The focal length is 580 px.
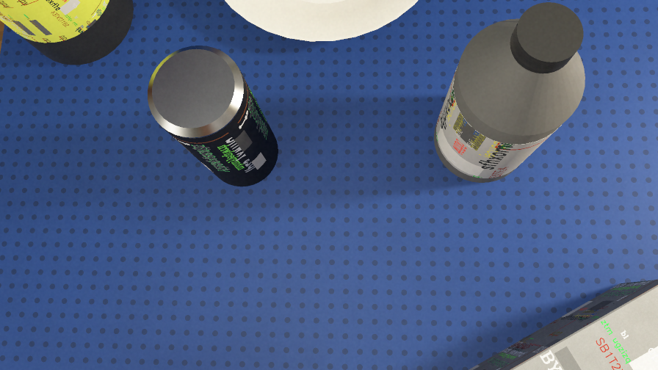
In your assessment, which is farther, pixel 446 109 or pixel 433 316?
pixel 433 316

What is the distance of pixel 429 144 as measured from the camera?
43.5 cm

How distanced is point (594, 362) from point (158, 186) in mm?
317

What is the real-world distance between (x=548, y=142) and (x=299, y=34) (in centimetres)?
20.1

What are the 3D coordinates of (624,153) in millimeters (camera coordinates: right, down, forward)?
(215, -23, 424)

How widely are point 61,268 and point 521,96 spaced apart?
1.128 feet

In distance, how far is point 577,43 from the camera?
0.266 meters

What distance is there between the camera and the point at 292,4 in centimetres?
45.8

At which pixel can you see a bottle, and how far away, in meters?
[511, 92], 0.295 meters

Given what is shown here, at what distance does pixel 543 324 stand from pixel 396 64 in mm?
217

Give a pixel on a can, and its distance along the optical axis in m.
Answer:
(213, 114), 0.308 m

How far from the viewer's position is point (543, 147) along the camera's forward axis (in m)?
0.429

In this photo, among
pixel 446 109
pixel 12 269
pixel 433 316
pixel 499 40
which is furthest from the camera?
pixel 12 269

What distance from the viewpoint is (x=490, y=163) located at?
14.65 inches

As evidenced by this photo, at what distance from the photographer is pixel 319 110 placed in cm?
44.6

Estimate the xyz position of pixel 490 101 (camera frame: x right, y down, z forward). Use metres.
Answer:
(0.084, -0.044, 0.305)

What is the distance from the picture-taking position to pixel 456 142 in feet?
1.219

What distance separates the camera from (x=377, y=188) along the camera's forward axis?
43.0 centimetres

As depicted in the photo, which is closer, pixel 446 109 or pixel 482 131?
pixel 482 131
